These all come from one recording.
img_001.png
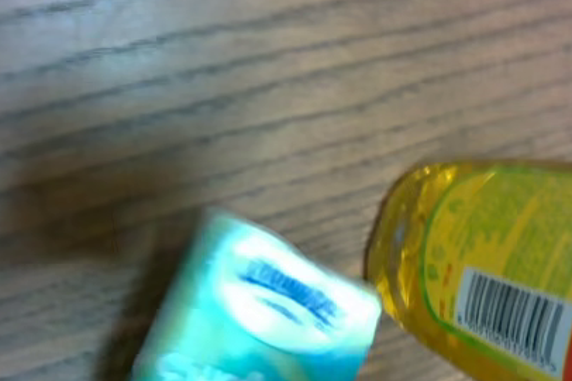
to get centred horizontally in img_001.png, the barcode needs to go left.
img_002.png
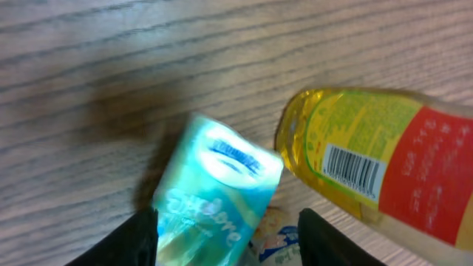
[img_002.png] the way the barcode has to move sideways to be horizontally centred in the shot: left.
